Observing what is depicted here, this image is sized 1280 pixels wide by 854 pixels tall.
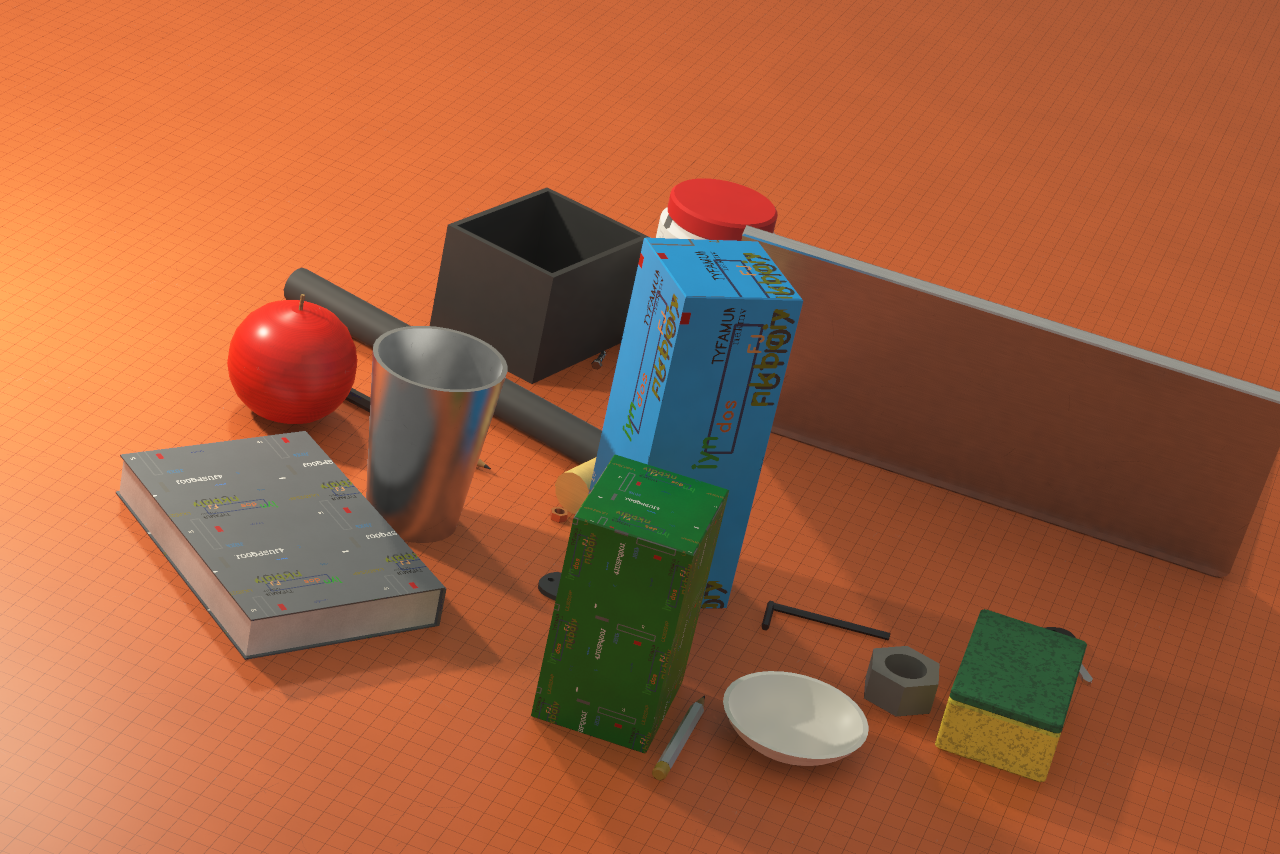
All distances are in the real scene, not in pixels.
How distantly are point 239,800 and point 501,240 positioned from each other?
60.1cm

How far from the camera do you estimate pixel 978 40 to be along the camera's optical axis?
2.61 m

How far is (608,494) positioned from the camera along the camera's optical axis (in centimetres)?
147.3

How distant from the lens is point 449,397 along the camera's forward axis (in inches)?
62.21

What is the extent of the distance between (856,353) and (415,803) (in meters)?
0.46

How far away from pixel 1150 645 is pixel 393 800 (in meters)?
0.52

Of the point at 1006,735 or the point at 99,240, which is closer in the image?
the point at 1006,735

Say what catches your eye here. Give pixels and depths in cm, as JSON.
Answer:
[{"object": "sponge", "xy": [1011, 695], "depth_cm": 154.4}, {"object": "hex key", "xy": [819, 619], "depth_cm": 164.7}]

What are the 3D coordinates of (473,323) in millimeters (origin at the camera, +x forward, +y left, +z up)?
(1853, 110, 68)

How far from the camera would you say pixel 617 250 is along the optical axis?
1.86 metres

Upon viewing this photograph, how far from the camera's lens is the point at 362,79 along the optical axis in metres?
2.23

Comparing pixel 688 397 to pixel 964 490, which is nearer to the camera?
pixel 688 397

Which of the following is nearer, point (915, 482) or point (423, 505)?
point (423, 505)

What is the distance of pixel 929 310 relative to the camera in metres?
1.66

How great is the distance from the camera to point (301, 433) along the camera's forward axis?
167.1 centimetres

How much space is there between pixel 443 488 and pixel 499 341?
0.24m

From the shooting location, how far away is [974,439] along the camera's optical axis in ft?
5.78

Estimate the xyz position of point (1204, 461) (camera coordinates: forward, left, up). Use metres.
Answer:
(1.686, -0.340, -0.021)
